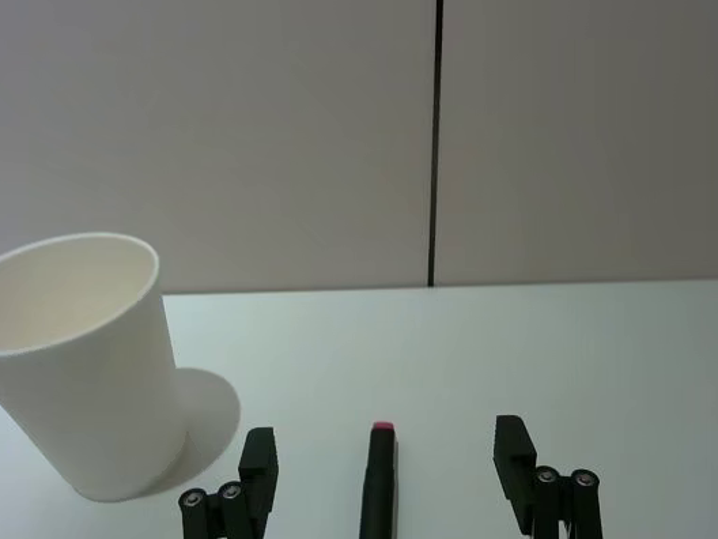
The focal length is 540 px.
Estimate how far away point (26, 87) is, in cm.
33.0
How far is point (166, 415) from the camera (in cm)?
26.6
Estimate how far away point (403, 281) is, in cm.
41.2
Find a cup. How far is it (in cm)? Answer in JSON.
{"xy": [57, 325], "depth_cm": 25.8}
